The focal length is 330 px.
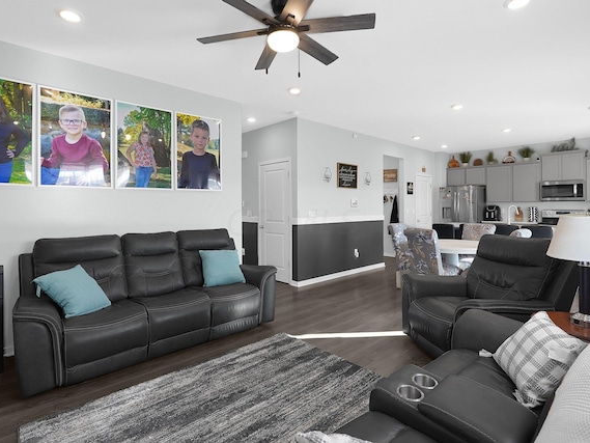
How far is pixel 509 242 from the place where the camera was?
292 cm

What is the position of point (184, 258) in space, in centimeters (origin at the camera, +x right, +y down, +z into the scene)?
(-122, 41, 359)

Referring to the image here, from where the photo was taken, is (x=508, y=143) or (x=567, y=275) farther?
(x=508, y=143)

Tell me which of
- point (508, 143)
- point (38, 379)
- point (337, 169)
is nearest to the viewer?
point (38, 379)

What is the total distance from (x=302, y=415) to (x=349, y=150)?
16.4 feet

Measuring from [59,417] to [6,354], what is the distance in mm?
1444

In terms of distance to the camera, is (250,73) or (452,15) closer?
(452,15)

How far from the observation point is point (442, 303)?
276 cm

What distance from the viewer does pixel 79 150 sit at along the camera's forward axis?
330cm

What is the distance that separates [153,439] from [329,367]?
133 centimetres

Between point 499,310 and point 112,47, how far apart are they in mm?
3944

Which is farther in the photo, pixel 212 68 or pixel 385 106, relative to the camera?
pixel 385 106

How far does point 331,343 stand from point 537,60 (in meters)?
3.48

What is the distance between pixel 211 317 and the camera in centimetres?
307

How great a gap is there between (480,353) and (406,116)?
14.0 ft

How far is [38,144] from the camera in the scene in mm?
3065

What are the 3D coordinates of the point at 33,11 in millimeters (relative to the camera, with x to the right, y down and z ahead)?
(-1976, -1583, 2468)

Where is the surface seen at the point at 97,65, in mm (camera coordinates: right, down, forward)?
(-2053, -1621, 3405)

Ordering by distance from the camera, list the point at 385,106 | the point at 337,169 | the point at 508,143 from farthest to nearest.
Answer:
the point at 508,143, the point at 337,169, the point at 385,106

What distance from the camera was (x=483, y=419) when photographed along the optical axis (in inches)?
44.8

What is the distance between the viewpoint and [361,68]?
348cm

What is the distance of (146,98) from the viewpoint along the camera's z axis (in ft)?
12.3

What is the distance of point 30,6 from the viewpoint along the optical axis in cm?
241
